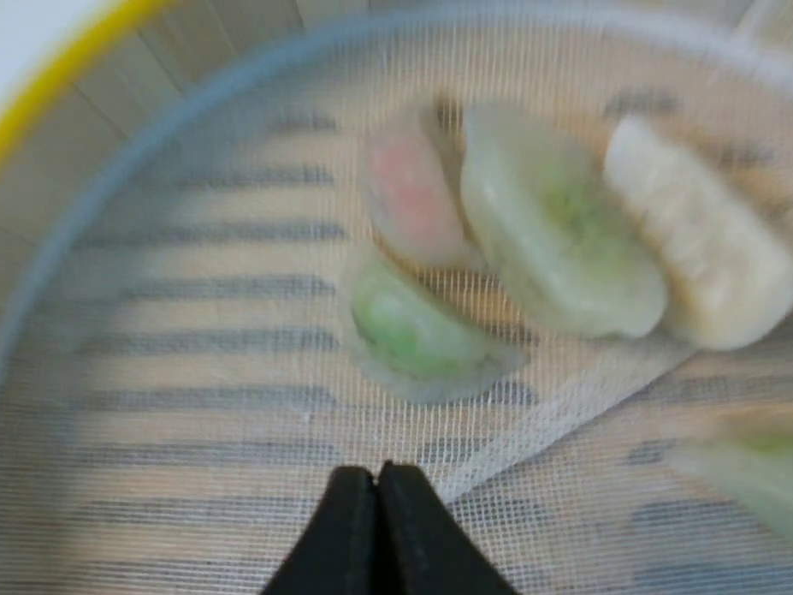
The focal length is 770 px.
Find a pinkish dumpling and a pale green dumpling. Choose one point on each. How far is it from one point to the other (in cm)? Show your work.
Pinkish dumpling: pixel (407, 155), depth ≈ 17.6 cm
Pale green dumpling: pixel (571, 259), depth ≈ 16.1 cm
Offset in the image plane ≈ 4.1 cm
Depth offset = 17.6 - 16.1 = 1.5 cm
Total distance = sqrt(offset in the image plane^2 + depth offset^2) = sqrt(4.1^2 + 1.5^2) = 4.4 cm
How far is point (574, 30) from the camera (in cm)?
17.3
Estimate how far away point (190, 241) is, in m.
0.181
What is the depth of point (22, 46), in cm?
23.7
